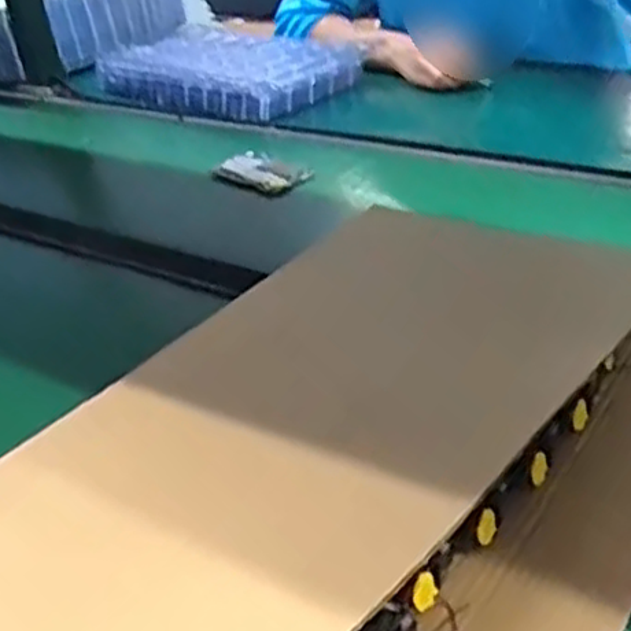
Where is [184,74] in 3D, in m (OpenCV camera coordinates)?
(-0.176, -0.323, 1.194)

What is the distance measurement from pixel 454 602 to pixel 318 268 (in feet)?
1.086

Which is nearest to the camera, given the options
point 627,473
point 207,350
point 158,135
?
point 627,473

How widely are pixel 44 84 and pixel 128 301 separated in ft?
1.203

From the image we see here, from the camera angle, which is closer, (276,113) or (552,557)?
(552,557)

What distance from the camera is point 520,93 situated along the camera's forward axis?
4.320ft

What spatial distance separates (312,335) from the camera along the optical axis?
676 mm

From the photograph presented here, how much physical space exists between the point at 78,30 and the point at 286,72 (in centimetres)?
43.0

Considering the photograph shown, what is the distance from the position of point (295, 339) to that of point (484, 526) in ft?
0.734

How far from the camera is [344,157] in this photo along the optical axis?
1114 mm

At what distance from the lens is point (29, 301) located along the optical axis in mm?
1477

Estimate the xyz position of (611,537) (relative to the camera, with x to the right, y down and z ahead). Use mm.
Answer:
(168, 126, 501)

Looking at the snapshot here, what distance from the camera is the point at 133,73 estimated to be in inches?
50.15

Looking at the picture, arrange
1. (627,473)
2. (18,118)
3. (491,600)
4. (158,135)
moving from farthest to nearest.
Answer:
(18,118) > (158,135) > (627,473) > (491,600)

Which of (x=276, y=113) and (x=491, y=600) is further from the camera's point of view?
(x=276, y=113)

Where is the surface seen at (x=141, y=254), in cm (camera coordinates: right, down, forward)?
(-27.2, -9.6, 139.5)

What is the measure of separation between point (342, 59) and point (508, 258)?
51.0 cm

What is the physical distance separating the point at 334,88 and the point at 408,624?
0.872 m

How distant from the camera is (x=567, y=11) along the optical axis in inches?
48.37

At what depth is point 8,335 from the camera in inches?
60.68

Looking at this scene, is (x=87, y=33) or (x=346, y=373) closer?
(x=346, y=373)

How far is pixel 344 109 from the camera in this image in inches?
48.20

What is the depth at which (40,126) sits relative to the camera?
1.357 meters
